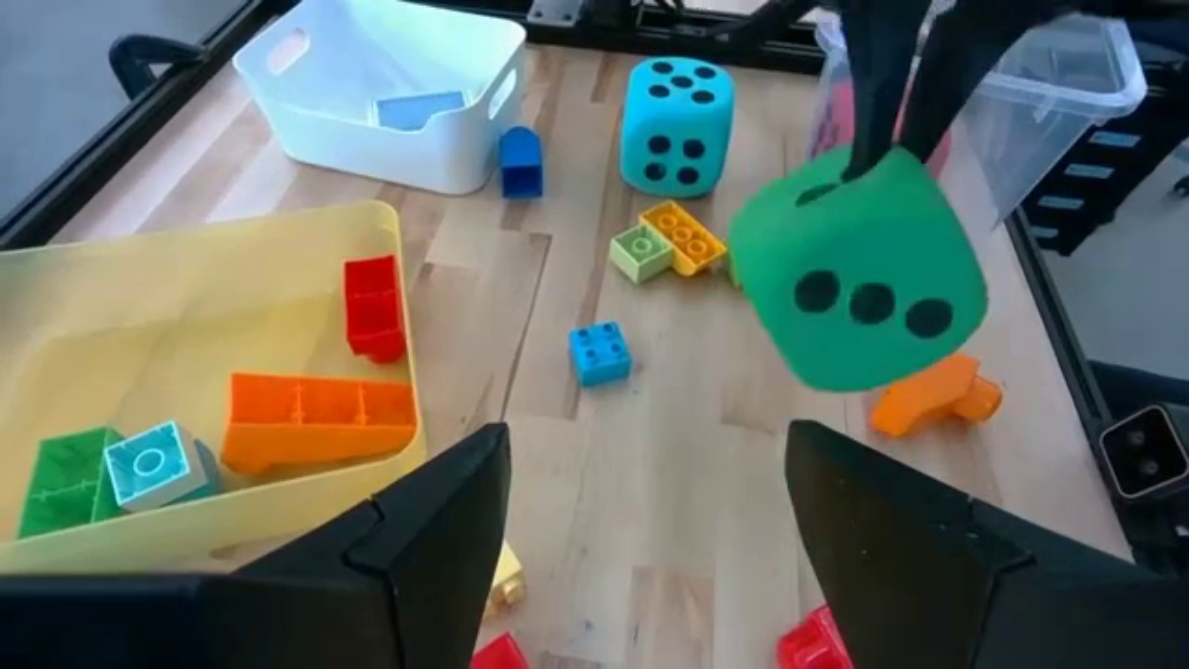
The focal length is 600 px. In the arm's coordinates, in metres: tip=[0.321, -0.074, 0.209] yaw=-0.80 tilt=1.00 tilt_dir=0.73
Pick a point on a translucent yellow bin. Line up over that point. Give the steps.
Translucent yellow bin: at (142, 314)
Going straight down, the gripper lands at: (596, 660)
Offset right in the picture ~ -0.303 m
Offset up in the picture ~ 0.202 m
Picture right, in the arm's axes = (cos(yaw), sin(yaw)) = (cos(-0.80), sin(-0.80)) = (0.697, -0.717)
Picture up, in the arm's axes = (-sin(yaw), cos(yaw)) = (0.717, 0.697)
Move = offset right * picture right + offset up * picture up = -0.303 * (0.697, -0.717) + 0.202 * (0.717, 0.697) = (-0.066, 0.358) m
New position = tip + move = (0.321, -0.074) + (-0.066, 0.358) = (0.255, 0.284) m
Length of the move = sqrt((-0.066)**2 + 0.358**2) = 0.364 m
Lined up before the move (within 0.02 m)? 0.364 >= 0.02, so no
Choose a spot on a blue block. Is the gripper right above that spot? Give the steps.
Blue block: at (601, 354)
Going straight down, the gripper lands at: (596, 660)
Offset right in the picture ~ 0.001 m
Offset up in the picture ~ 0.168 m
Picture right, in the arm's axes = (cos(yaw), sin(yaw)) = (cos(-0.80), sin(-0.80)) = (0.697, -0.717)
Picture up, in the arm's axes = (-sin(yaw), cos(yaw)) = (0.717, 0.697)
Move = offset right * picture right + offset up * picture up = 0.001 * (0.697, -0.717) + 0.168 * (0.717, 0.697) = (0.121, 0.116) m
New position = tip + move = (0.321, -0.074) + (0.121, 0.116) = (0.442, 0.042) m
Length of the move = sqrt(0.121**2 + 0.116**2) = 0.168 m
Lined up (within 0.02 m)? 0.168 >= 0.02, so no
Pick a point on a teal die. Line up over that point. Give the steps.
Teal die: at (679, 108)
Going straight down, the gripper lands at: (596, 660)
Offset right in the picture ~ 0.056 m
Offset up in the picture ~ 0.343 m
Picture right, in the arm's axes = (cos(yaw), sin(yaw)) = (cos(-0.80), sin(-0.80)) = (0.697, -0.717)
Picture up, in the arm's axes = (-sin(yaw), cos(yaw)) = (0.717, 0.697)
Move = offset right * picture right + offset up * picture up = 0.056 * (0.697, -0.717) + 0.343 * (0.717, 0.697) = (0.285, 0.199) m
New position = tip + move = (0.321, -0.074) + (0.285, 0.199) = (0.606, 0.125) m
Length of the move = sqrt(0.285**2 + 0.199**2) = 0.348 m
Lined up before the move (within 0.02 m)? 0.348 >= 0.02, so no
